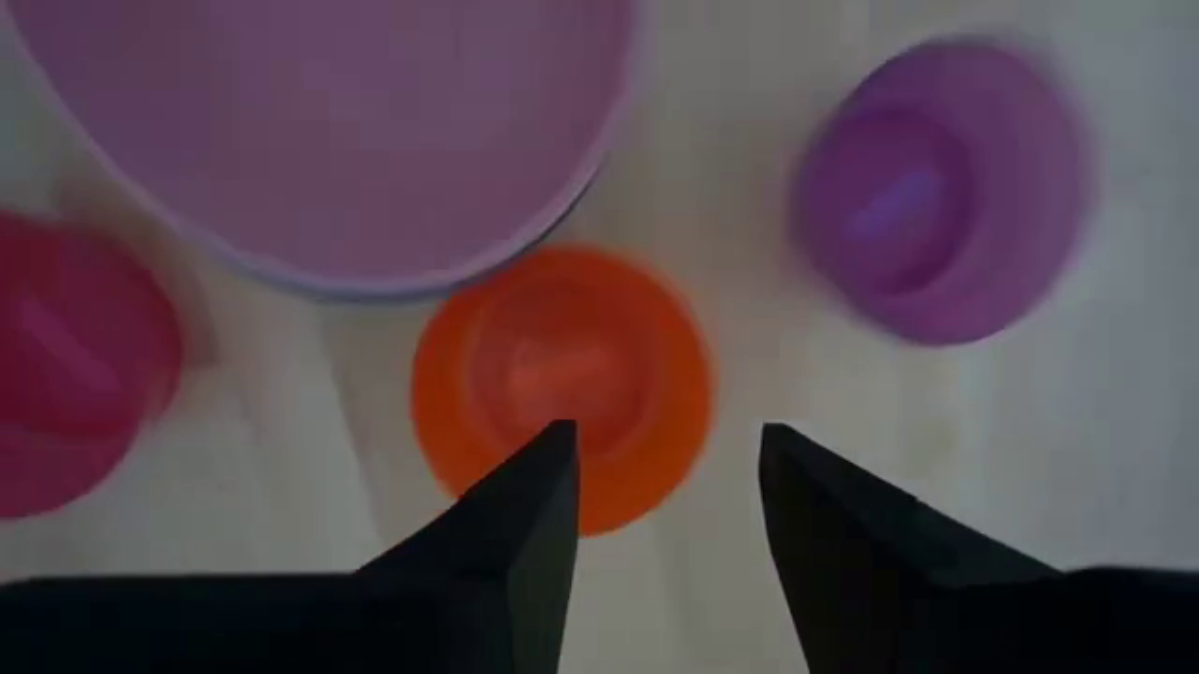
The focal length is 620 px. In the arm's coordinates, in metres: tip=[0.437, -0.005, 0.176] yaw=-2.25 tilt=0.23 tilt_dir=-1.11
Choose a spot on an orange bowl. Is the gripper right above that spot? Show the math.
Orange bowl: pixel (564, 382)
Spot straight below the gripper: (588, 325)
Gap right in the picture ~ -0.011 m
Gap up in the picture ~ -0.027 m
Picture right, in the arm's axes = (cos(yaw), sin(yaw)) = (cos(-2.25), sin(-2.25)) = (-0.628, -0.778)
Picture up, in the arm's axes = (-sin(yaw), cos(yaw)) = (0.778, -0.628)
Move = gap right * picture right + gap up * picture up = -0.011 * (-0.628, -0.778) + (-0.027) * (0.778, -0.628) = (-0.014, 0.026) m
Target = tip + move = (0.437, -0.005) + (-0.014, 0.026) = (0.423, 0.021) m
Length of the move = sqrt((-0.014)**2 + 0.026**2) = 0.030 m
Lined up (within 0.02 m)? 0.030 >= 0.02, so no
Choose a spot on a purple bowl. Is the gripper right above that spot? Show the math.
Purple bowl: pixel (937, 188)
Spot straight below the gripper: (588, 325)
Gap right in the picture ~ 0.161 m
Gap up in the picture ~ 0.062 m
Picture right, in the arm's axes = (cos(yaw), sin(yaw)) = (cos(-2.25), sin(-2.25)) = (-0.628, -0.778)
Picture up, in the arm's axes = (-sin(yaw), cos(yaw)) = (0.778, -0.628)
Move = gap right * picture right + gap up * picture up = 0.161 * (-0.628, -0.778) + 0.062 * (0.778, -0.628) = (-0.053, -0.164) m
Target = tip + move = (0.437, -0.005) + (-0.053, -0.164) = (0.384, -0.169) m
Length of the move = sqrt((-0.053)**2 + (-0.164)**2) = 0.172 m
Lined up (within 0.02 m)? 0.172 >= 0.02, so no
